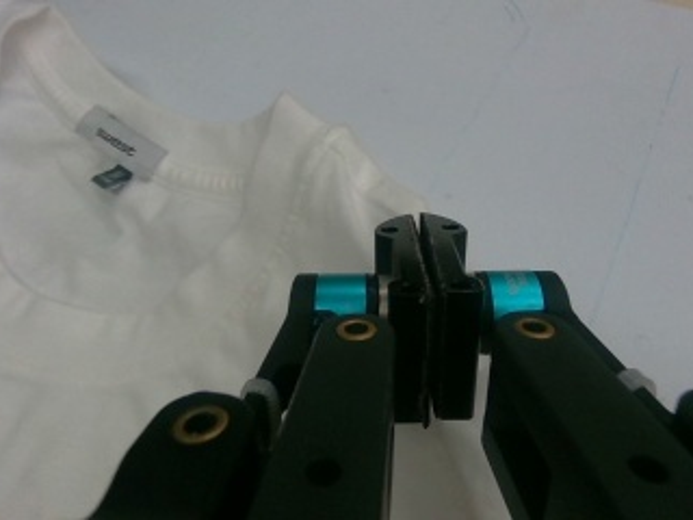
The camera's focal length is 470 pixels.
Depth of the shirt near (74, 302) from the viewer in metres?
about 0.17 m

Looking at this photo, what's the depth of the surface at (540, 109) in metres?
about 0.20 m

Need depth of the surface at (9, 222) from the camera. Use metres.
about 0.20 m

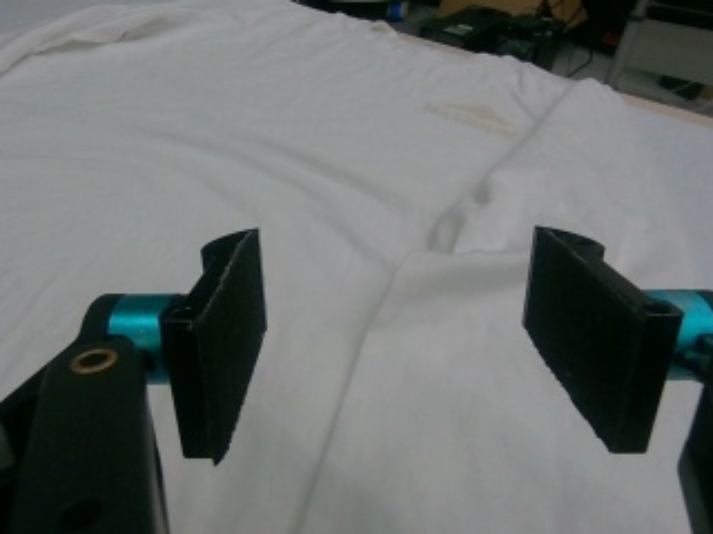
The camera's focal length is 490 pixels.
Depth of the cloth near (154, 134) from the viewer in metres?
about 0.33 m

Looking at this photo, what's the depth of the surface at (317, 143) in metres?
about 0.33 m

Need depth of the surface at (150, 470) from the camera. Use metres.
about 0.05 m

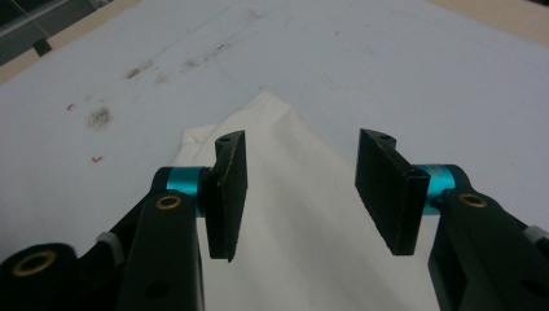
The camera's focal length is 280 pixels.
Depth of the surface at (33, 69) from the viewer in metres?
about 0.37 m

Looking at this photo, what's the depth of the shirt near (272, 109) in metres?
about 0.26 m

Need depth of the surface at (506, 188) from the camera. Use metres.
about 0.18 m

